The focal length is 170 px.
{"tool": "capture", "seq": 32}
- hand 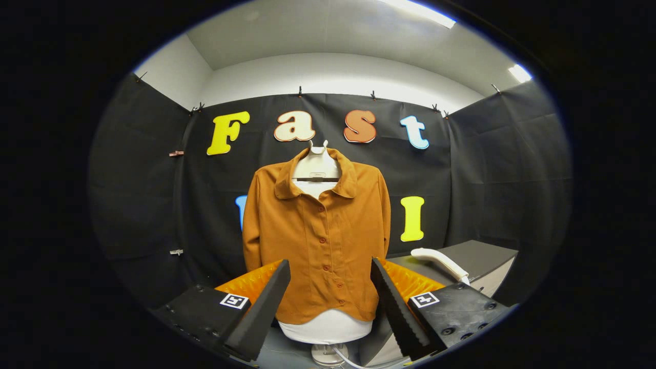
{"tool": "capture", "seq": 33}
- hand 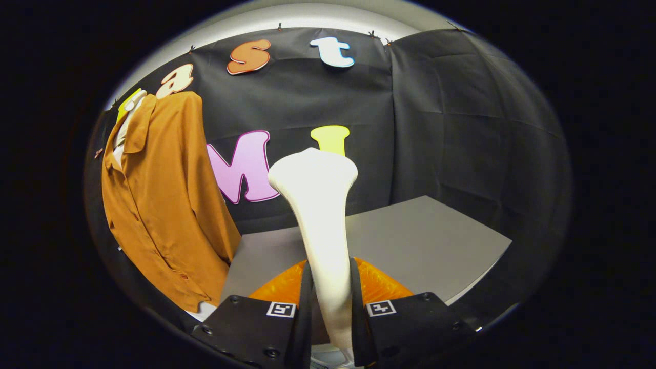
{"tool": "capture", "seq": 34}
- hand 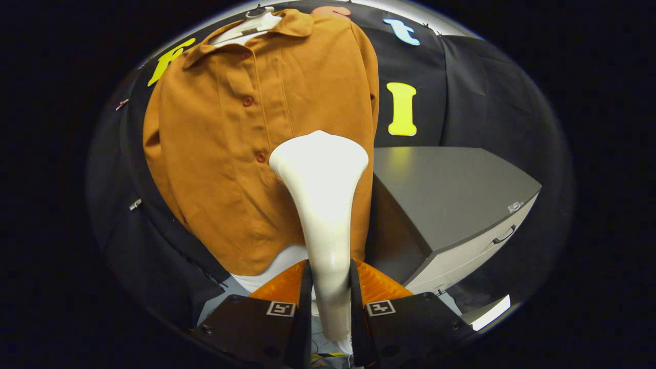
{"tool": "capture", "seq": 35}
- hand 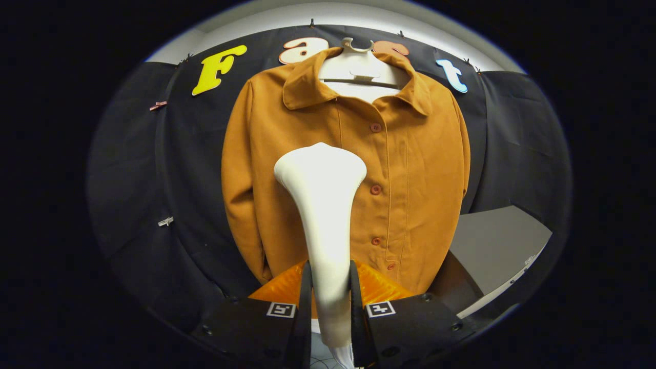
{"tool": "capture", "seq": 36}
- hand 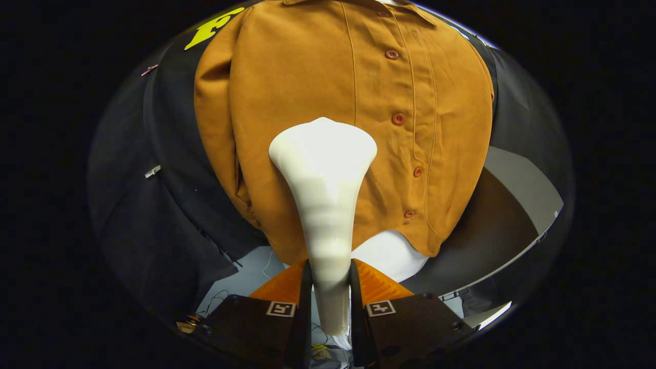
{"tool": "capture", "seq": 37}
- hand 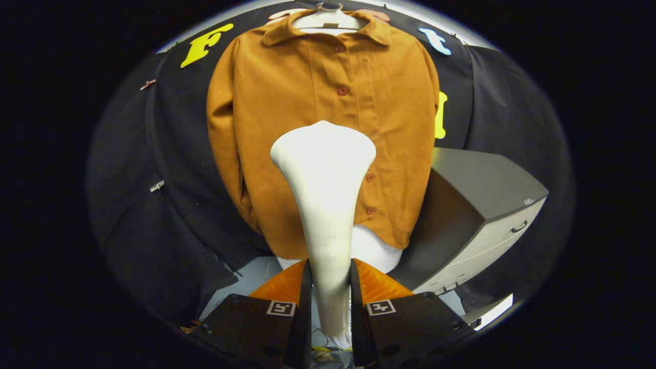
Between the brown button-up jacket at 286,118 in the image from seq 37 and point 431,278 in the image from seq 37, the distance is 0.480 meters.
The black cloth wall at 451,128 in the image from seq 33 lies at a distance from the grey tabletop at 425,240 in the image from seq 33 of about 0.645 meters.
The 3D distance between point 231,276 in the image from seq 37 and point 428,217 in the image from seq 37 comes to 1.500 meters.
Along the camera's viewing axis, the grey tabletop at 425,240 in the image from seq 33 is 0.273 meters out.
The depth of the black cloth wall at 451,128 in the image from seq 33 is 0.569 meters.
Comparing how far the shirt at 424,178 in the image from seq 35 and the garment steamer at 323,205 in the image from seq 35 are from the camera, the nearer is the garment steamer.
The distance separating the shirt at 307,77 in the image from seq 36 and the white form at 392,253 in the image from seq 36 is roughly 0.345 meters.
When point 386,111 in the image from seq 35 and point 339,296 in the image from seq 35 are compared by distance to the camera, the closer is point 339,296 in the image from seq 35.
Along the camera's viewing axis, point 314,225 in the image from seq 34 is 0.132 meters out.
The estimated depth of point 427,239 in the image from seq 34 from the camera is 0.138 meters.
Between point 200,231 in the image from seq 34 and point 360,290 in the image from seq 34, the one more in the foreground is point 360,290 in the image from seq 34.
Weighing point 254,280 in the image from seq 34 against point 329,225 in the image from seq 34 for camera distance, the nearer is point 329,225 in the image from seq 34.
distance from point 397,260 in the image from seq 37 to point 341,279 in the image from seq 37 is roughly 0.382 meters
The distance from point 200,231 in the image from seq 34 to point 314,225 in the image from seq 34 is 0.278 meters.
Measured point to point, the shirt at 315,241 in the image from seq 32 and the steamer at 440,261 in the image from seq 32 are 0.412 meters apart.
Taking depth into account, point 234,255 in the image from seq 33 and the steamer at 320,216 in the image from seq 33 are 0.263 meters apart.
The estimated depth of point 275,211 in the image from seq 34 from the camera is 0.267 meters.
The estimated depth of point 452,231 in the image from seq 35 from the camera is 0.253 meters.
